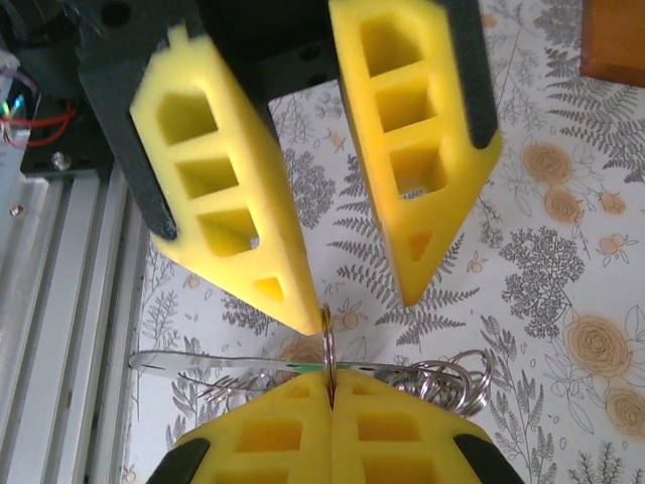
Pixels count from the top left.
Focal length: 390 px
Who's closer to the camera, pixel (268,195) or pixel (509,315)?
Pixel (268,195)
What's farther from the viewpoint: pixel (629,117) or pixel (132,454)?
Pixel (629,117)
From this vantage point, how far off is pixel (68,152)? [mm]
317 millimetres
